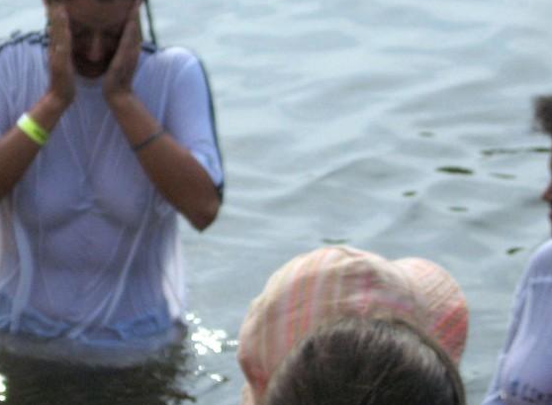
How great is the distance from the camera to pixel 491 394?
507 centimetres

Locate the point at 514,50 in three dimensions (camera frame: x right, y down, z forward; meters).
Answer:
(1.41, -0.90, 10.06)

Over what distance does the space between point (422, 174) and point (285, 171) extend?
0.69m

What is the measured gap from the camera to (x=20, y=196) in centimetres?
557

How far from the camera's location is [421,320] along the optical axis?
3019mm

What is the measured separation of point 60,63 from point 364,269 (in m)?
2.46

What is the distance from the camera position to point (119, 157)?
5.54m

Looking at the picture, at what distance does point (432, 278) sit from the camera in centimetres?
319

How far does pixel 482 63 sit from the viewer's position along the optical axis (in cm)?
989

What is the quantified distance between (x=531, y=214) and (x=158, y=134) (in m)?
2.94

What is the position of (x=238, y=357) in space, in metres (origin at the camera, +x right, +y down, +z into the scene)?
(-0.07, 0.28, 3.08)

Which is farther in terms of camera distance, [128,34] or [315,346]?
[128,34]

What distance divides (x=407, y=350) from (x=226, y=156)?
20.6 feet

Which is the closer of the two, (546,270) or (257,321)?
(257,321)

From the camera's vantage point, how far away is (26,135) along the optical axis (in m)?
5.33

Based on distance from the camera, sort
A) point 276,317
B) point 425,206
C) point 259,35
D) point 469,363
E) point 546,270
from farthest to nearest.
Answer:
point 259,35, point 425,206, point 469,363, point 546,270, point 276,317

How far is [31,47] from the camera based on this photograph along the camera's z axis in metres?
5.50

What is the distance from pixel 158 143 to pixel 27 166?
426 mm

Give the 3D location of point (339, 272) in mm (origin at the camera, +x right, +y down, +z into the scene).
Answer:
(113, 125, 3023)

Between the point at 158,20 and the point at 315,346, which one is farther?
the point at 158,20

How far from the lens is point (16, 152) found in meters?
5.33

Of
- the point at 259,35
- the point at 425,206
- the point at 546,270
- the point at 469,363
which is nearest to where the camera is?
the point at 546,270

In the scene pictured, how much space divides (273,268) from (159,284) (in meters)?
1.61
